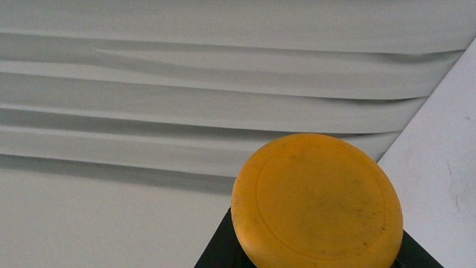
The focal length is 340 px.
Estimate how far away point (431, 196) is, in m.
0.529
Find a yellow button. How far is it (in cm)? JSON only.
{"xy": [318, 219], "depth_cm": 6.6}
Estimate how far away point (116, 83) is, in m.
0.513
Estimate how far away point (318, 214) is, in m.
0.067
